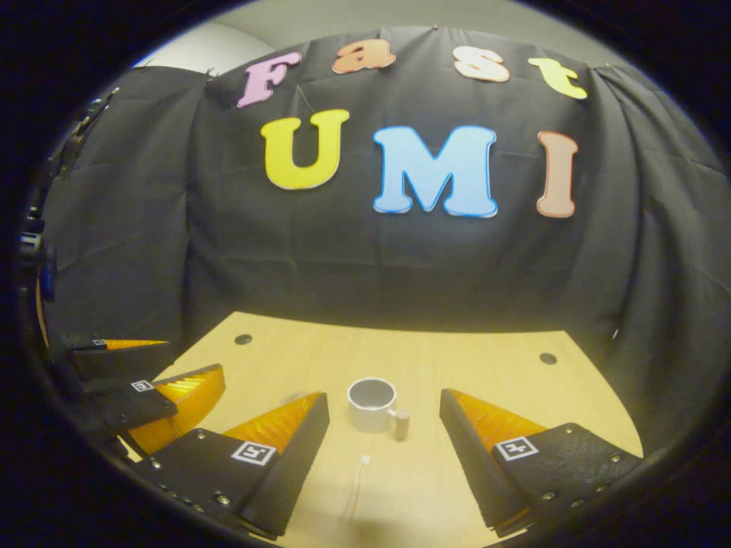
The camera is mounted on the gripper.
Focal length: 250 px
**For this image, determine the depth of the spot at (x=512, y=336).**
59.1 cm.

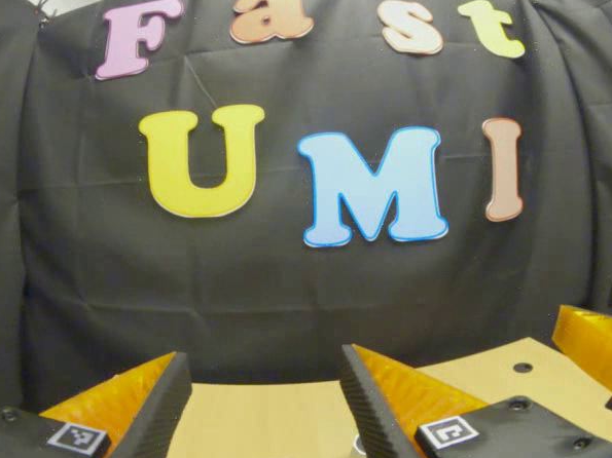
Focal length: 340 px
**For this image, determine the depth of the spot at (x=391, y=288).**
81.9 cm.

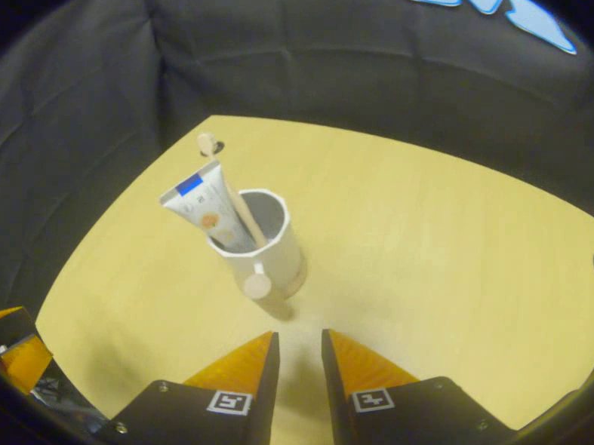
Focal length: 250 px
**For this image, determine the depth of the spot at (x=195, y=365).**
23.6 cm.

